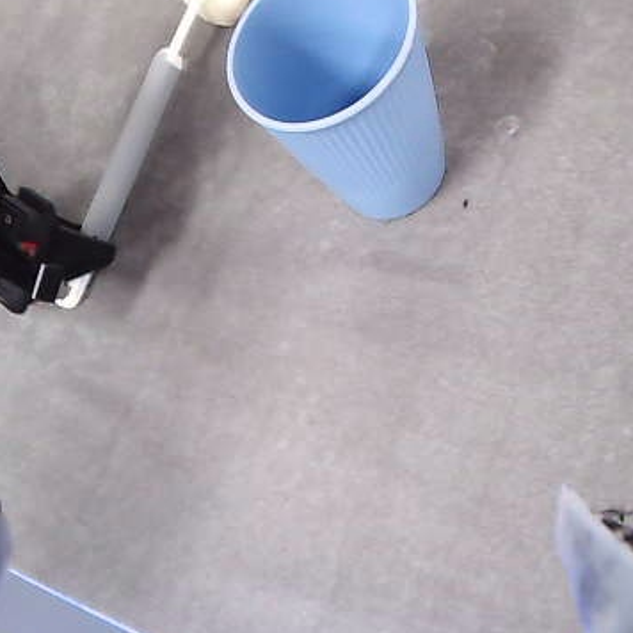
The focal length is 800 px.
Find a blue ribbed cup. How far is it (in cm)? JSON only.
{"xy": [326, 66], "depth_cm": 37.5}
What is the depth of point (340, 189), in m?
0.38
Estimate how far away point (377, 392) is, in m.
0.38
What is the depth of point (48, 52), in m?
0.55
